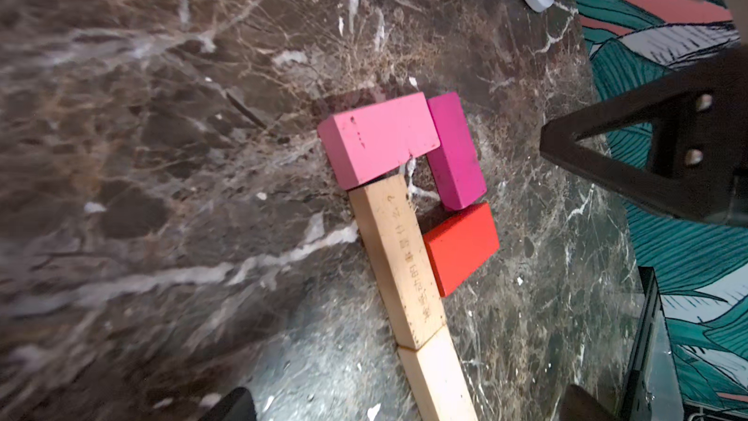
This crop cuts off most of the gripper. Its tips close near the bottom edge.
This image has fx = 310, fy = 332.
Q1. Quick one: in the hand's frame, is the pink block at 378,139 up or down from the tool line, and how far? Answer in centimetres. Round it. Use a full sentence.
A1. The TCP, moving up or down in the gripper frame to center on the pink block at 378,139, needs to go 6 centimetres up.

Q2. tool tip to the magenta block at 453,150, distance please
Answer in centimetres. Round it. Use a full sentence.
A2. The gap between the jaw tips and the magenta block at 453,150 is about 13 centimetres.

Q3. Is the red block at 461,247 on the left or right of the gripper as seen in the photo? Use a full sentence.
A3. Relative to the end effector, the red block at 461,247 falls on the right.

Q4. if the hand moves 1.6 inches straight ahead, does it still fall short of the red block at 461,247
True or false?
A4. true

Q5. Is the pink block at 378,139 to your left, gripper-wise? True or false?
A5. true

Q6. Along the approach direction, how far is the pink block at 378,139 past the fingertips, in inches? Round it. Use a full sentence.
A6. The approach depth from the fingertips to the pink block at 378,139 is about 3 inches.

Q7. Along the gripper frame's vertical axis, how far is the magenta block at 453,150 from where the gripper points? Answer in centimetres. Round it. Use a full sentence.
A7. The gripper's vertical error to the magenta block at 453,150, expressed in its own frame, is 4 centimetres up.

